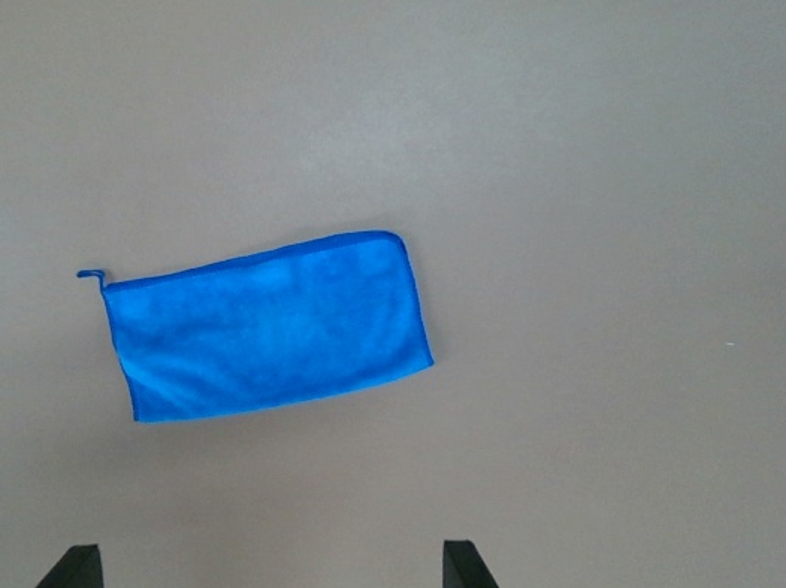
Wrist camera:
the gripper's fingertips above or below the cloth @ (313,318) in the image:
below
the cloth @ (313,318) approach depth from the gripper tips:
40 cm
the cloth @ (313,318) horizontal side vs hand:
right
